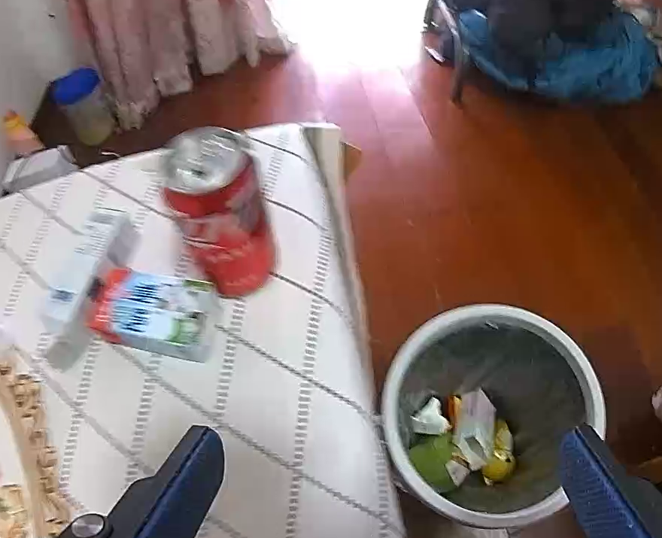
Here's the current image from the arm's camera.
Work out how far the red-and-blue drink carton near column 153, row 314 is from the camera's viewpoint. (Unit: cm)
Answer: 28.7 centimetres.
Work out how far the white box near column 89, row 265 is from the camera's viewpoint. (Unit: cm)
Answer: 30.7 centimetres.
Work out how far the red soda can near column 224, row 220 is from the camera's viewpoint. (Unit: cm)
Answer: 25.5 centimetres.
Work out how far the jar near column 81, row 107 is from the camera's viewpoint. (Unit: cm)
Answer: 95.6 centimetres.
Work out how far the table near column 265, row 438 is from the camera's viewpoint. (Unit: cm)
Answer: 27.1 centimetres.
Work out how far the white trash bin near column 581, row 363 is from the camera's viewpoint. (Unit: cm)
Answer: 43.8 centimetres.
